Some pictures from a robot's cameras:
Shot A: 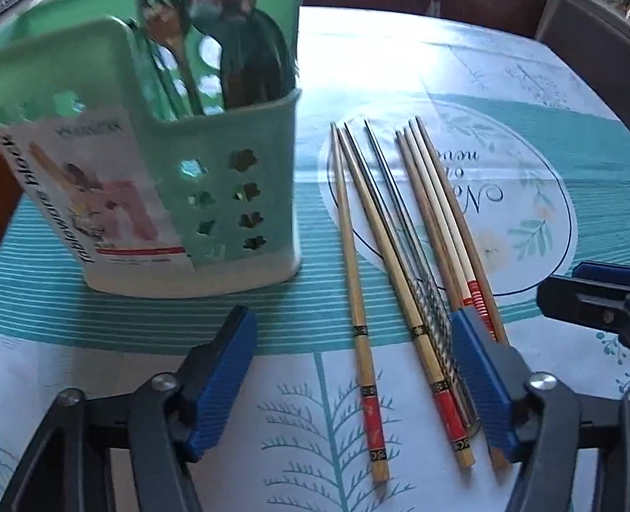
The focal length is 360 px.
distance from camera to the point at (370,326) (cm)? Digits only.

17.5

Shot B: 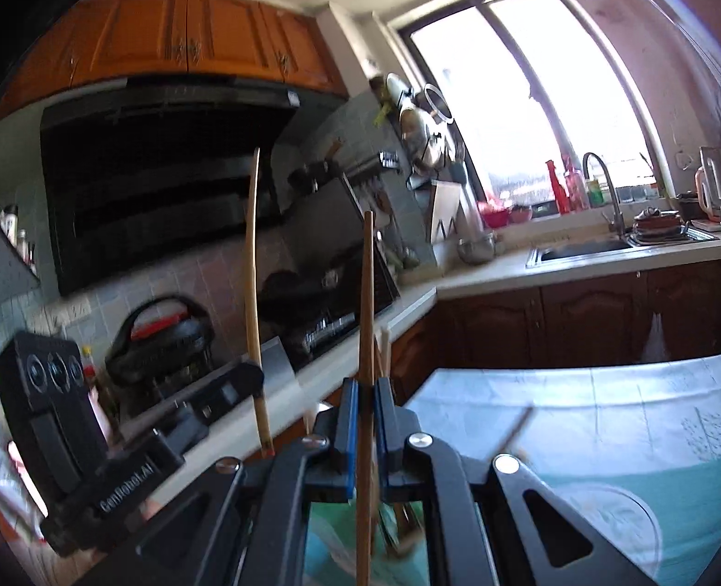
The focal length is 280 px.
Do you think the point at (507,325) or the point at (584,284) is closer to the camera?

point at (584,284)

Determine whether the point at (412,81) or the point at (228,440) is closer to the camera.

point at (228,440)

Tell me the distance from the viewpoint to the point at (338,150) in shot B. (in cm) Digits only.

115.2

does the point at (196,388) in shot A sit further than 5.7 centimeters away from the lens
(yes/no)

yes

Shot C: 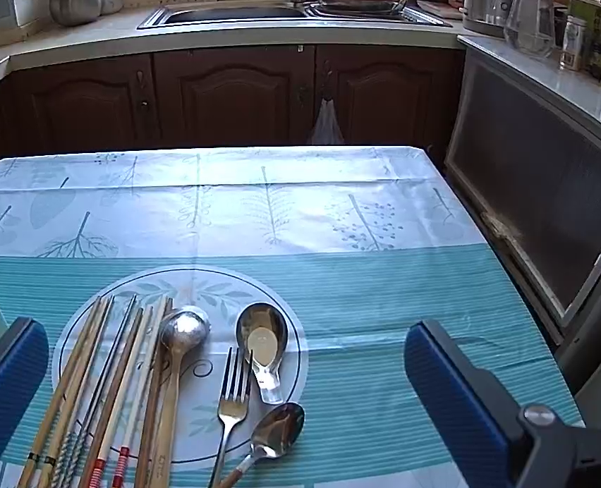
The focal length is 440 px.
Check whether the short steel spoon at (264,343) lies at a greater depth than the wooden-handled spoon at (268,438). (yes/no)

yes

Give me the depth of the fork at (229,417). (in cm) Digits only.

26.2

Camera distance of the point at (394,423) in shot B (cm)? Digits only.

8.7

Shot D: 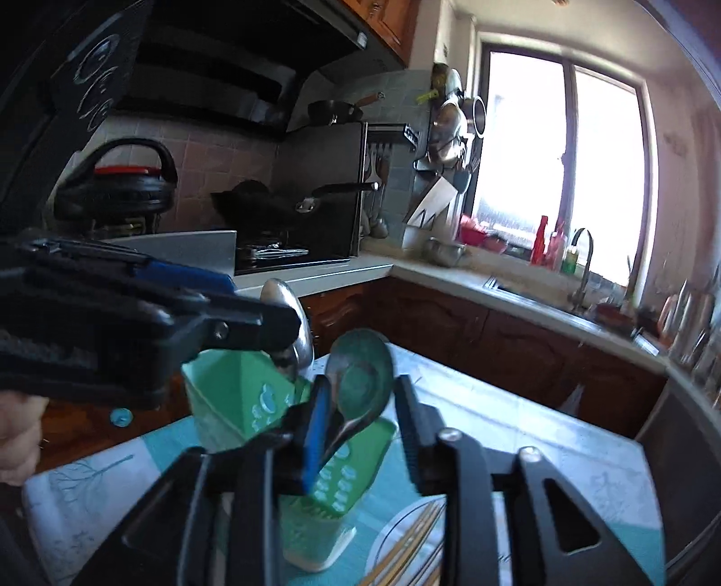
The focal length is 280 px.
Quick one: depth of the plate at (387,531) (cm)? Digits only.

17.8

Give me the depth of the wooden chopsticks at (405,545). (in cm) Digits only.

16.5

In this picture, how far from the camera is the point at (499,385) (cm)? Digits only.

74.8

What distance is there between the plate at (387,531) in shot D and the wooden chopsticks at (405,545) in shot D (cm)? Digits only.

2.1

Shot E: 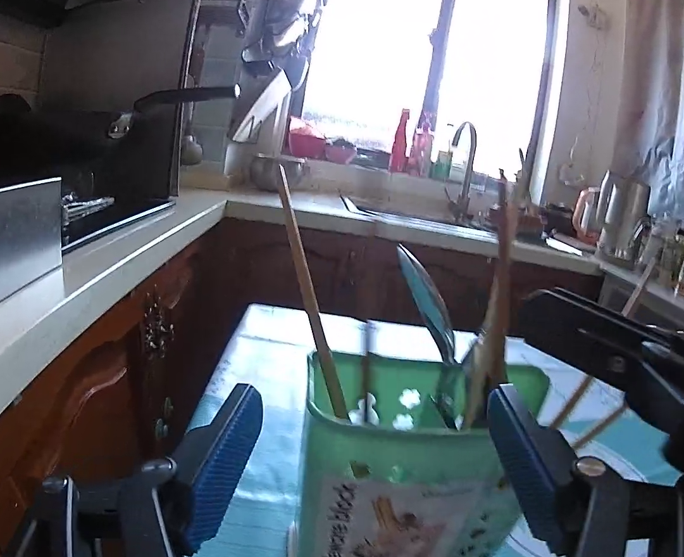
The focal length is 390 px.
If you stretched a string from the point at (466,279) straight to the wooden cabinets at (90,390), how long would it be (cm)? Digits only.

94.5

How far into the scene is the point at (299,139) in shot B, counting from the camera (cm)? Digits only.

120.0

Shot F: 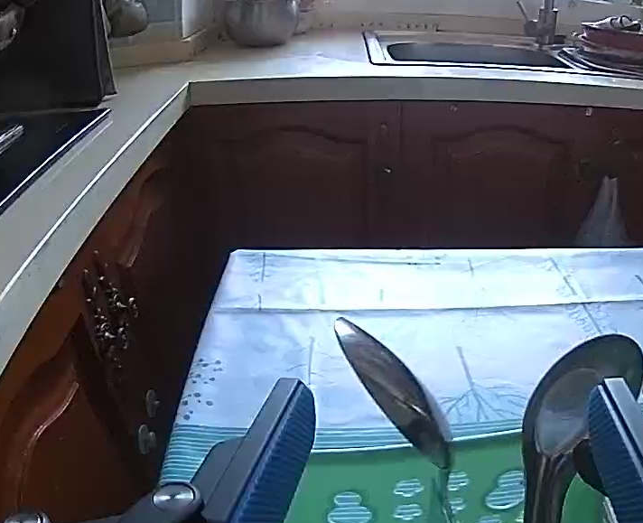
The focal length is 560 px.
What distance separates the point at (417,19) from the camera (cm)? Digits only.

132.8

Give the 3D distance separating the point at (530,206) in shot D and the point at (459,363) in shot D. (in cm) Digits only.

112.5

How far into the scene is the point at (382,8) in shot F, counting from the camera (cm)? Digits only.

132.1

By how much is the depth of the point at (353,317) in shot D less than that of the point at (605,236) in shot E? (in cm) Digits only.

32.8

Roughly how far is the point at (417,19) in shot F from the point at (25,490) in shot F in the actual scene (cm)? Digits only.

132.6

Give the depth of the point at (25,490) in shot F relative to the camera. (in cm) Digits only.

39.1

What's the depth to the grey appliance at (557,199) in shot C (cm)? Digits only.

69.4

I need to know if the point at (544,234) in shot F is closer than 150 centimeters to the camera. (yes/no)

yes

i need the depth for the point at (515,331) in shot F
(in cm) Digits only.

44.9

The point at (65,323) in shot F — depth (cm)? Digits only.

50.9

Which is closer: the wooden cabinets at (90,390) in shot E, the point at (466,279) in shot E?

wooden cabinets at (90,390) in shot E

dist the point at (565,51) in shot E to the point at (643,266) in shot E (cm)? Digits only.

113.1

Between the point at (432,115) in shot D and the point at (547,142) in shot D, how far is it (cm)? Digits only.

87.1

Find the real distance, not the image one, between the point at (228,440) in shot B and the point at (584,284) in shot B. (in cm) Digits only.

86.4

